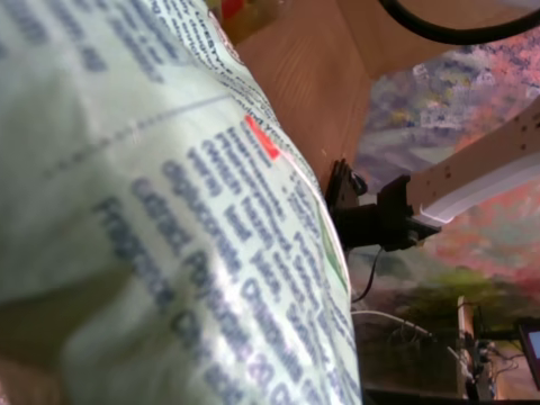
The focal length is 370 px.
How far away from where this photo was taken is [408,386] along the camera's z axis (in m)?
1.45

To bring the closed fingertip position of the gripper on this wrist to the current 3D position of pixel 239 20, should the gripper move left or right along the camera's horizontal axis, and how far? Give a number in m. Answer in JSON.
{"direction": "left", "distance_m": 0.031}

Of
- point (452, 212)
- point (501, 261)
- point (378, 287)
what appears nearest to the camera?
point (452, 212)

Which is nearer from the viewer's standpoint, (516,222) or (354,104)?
(354,104)

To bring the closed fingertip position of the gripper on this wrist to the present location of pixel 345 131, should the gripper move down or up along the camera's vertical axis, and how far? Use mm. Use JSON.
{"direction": "up", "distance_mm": 178}

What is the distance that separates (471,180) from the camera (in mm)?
391

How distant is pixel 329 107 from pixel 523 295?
118.4cm

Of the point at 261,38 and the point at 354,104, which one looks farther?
the point at 354,104

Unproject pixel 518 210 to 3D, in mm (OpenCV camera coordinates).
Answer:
(752, 26, 1086)

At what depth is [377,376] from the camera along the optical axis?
5.075 feet

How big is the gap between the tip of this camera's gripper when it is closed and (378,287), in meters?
1.55

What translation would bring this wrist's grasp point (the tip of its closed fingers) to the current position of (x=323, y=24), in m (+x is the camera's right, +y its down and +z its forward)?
(0.109, -0.399, 0.649)

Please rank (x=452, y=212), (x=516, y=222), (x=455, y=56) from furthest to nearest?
(x=516, y=222) → (x=455, y=56) → (x=452, y=212)

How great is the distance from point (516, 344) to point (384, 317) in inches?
21.67

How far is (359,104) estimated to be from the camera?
83.2cm

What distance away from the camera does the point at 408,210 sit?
462 millimetres

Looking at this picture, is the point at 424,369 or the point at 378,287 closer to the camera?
the point at 424,369

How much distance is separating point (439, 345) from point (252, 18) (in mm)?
1338

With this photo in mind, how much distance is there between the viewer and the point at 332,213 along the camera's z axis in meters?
0.57

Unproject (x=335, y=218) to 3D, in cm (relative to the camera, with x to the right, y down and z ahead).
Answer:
(10.2, 2.5, 56.3)

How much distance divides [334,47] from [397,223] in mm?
465

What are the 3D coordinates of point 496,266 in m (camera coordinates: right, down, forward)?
(0.805, 0.226, 1.274)

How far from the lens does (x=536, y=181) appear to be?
3.279ft

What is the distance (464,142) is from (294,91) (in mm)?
644

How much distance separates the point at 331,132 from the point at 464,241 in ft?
2.70

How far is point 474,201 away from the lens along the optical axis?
0.42 metres

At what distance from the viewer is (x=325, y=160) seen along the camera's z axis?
638 millimetres
